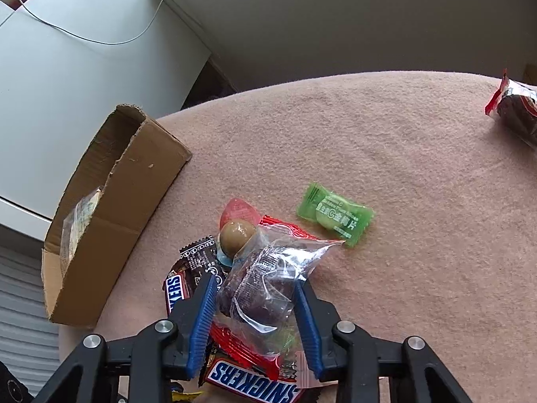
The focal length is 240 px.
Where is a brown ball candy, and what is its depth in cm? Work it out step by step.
Location: (235, 233)
Edge pixels: (222, 249), (246, 221)
Span in the image = sqrt((246 - 222)^2 + (249 - 221)^2) = 37 px
Actual span: about 2.6 cm
Depth = focal length * actual span / span in the image = 240 * 2.6 / 37 = 16.9 cm
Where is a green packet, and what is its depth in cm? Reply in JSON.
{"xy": [336, 213], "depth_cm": 14.1}
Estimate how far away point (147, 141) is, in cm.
19.7
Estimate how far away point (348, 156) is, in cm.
15.3
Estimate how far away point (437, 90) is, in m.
0.127
